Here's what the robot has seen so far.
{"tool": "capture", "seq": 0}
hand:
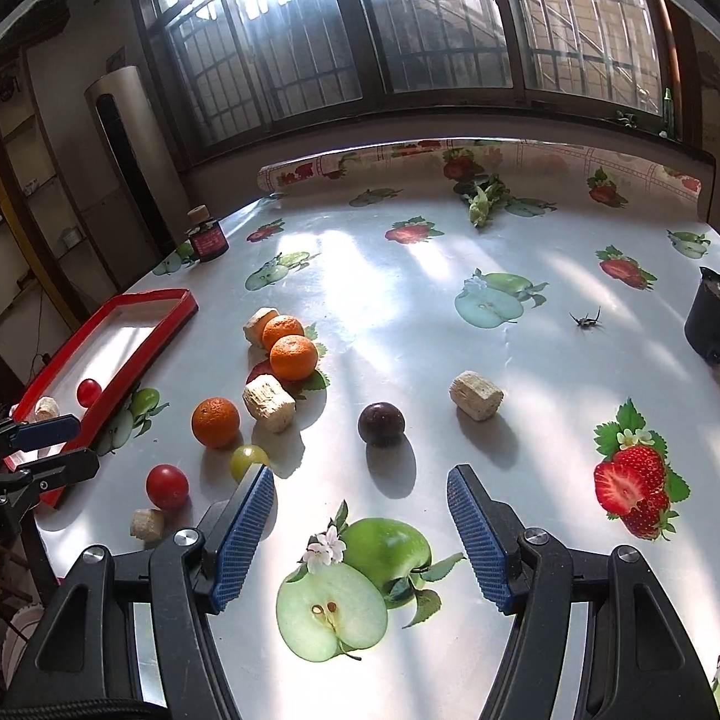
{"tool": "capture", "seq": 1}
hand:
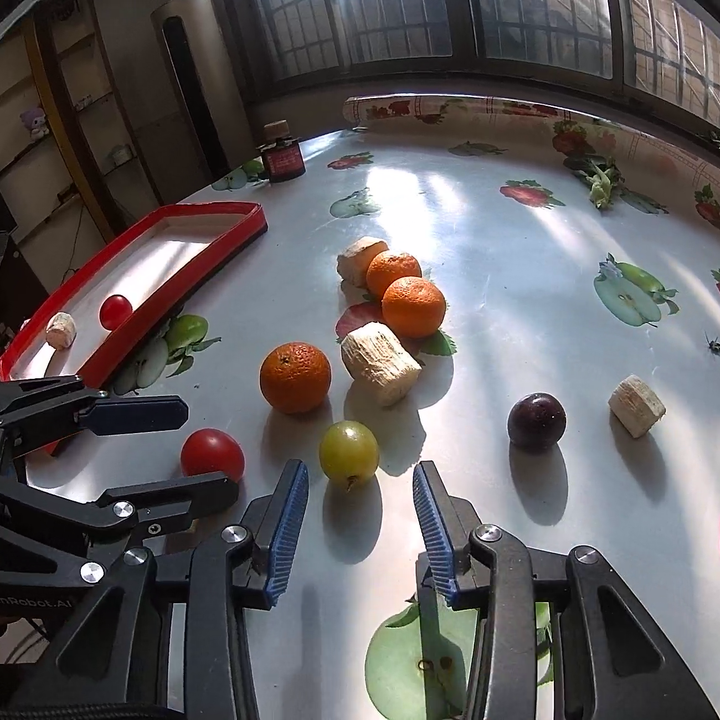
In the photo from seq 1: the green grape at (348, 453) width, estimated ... 0.025 meters
